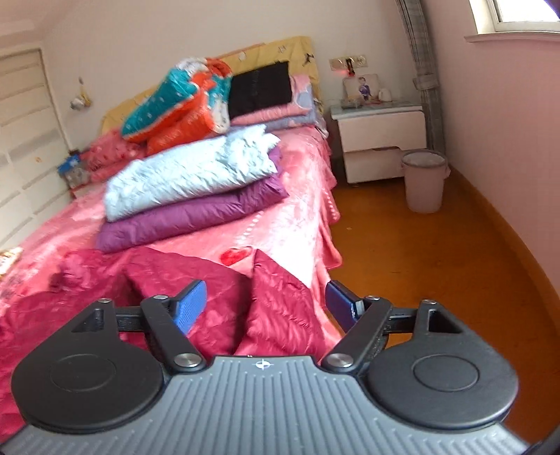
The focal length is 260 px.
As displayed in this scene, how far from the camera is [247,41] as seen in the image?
125.2 centimetres

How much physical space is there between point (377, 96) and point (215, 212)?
1296 mm

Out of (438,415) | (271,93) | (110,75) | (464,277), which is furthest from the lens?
(110,75)

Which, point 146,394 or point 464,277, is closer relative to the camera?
point 146,394

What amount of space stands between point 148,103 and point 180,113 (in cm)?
22.5

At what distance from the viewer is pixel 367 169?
139.1 centimetres

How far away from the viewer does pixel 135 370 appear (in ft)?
0.158

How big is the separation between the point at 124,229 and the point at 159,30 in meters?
1.624

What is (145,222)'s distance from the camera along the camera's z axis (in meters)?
0.532

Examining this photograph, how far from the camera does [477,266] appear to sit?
75.0 cm

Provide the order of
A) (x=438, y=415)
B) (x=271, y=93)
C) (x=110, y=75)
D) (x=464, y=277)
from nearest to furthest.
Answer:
(x=438, y=415)
(x=464, y=277)
(x=271, y=93)
(x=110, y=75)

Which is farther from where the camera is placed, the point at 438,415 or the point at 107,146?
the point at 107,146

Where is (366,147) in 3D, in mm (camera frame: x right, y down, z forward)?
(488, -449, 1302)

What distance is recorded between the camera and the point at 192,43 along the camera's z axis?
50.87 inches

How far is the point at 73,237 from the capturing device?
2.423ft

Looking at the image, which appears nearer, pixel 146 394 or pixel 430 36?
pixel 146 394

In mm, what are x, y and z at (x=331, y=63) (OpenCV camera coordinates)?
(319, -975, 1252)

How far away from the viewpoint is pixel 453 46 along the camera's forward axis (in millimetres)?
843

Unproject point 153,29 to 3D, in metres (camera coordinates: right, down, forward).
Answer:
(-0.881, -1.417, 1.238)

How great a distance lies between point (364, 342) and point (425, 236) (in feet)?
3.638

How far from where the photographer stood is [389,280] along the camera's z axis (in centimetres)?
86.1

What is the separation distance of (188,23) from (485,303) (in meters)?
2.135

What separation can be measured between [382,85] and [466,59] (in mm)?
558
